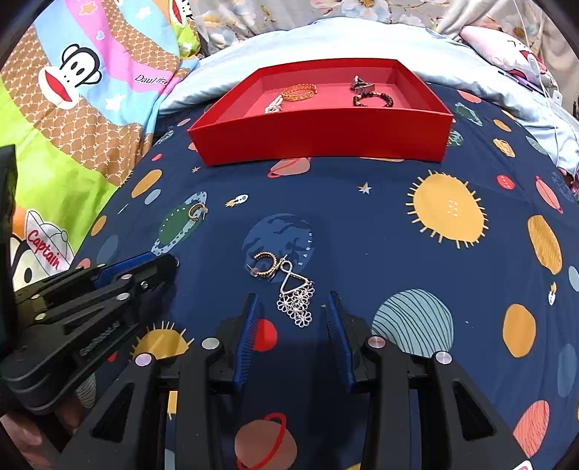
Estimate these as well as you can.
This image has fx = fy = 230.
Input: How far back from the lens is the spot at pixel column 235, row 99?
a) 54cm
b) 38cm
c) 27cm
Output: c
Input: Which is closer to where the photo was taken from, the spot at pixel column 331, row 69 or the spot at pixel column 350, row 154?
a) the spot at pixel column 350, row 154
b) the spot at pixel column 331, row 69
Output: a
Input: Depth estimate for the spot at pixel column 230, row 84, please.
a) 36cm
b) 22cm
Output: a
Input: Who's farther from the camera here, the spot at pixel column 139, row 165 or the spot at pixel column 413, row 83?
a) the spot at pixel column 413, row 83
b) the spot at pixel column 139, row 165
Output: b
